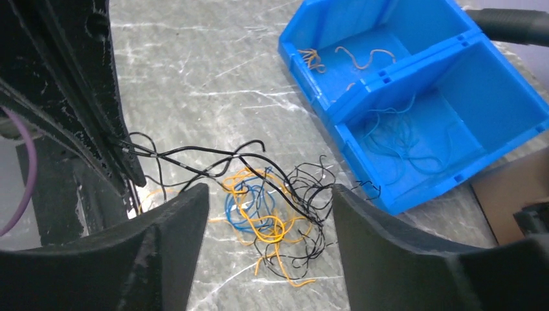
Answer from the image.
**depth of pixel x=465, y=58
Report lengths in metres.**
approx. 0.410 metres

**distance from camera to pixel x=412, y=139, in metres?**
approx. 0.445 metres

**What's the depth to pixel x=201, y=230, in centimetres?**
approx. 13.3 centimetres

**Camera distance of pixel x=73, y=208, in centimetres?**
approx. 37.5 centimetres

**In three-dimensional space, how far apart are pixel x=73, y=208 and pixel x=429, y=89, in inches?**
approx. 22.4 inches

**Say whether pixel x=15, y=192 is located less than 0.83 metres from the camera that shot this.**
yes

